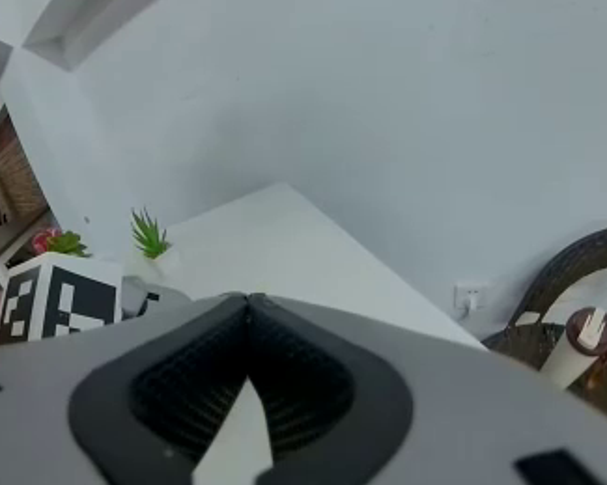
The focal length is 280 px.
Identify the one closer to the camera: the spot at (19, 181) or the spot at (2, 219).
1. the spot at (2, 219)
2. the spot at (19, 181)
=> 2
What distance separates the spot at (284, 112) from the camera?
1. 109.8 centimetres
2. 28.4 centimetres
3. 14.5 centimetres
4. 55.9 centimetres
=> 4
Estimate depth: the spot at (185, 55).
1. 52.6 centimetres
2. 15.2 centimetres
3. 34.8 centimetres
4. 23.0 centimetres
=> 1
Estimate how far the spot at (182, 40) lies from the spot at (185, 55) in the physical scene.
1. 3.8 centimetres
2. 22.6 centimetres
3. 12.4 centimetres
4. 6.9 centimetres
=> 1
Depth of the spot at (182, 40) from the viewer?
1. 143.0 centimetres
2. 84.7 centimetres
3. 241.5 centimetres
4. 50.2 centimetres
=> 4
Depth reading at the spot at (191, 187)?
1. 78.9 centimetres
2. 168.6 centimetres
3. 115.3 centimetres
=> 1
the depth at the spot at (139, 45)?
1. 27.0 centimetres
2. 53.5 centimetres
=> 2
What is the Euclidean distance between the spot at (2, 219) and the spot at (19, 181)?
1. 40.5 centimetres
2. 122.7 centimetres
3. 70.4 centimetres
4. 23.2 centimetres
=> 2
